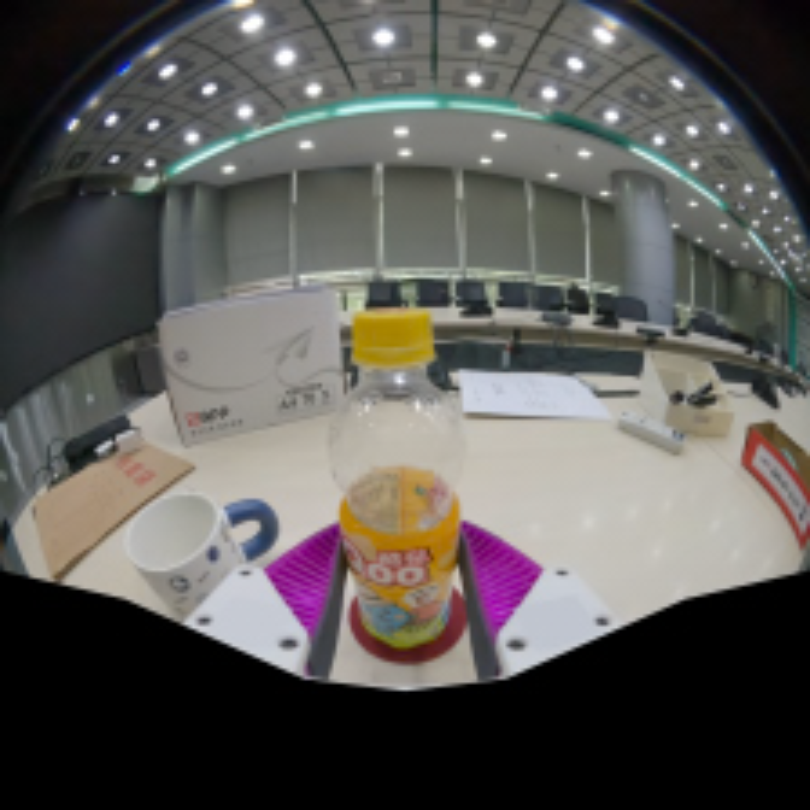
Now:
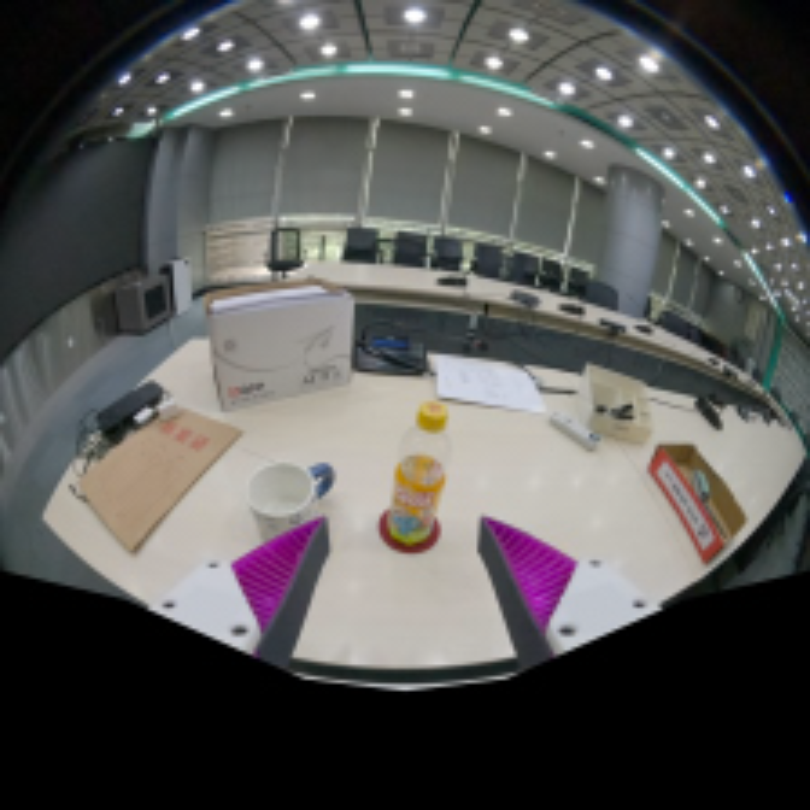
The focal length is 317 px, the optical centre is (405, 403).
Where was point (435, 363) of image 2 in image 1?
[457, 378]
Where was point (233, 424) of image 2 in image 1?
[189, 459]
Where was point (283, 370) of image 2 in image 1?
[252, 390]
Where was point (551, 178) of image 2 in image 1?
[558, 202]
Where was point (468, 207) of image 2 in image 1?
[484, 246]
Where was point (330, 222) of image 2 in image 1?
[350, 277]
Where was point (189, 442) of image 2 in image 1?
[135, 477]
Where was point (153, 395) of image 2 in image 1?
[118, 428]
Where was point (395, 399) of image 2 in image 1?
[405, 421]
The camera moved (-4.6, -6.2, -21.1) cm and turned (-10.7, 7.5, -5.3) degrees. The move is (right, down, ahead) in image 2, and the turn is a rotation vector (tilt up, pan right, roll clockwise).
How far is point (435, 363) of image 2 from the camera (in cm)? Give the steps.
In image 1: (457, 378)
Lens distortion: small
Corrected for the turn = (457, 378) rotated by (10.7, -7.5, 5.3) degrees = (421, 321)
Parallax in y = 321 - 363 = -42 px
Pixels from centre = 321 - 403 = -82 px
Depth = (focal length * move down - pixels from centre * move ahead) / parallax = (317 * (-6.2) - (-82) * (-21.1)) / (-42) = (-1965.4 - 1730.2) / (-42) = -3695.6 / (-42) = 88.0 cm
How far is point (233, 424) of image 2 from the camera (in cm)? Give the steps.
In image 1: (189, 459)
Lens distortion: too large to triangulate
Estimated depth: about 57.9 cm
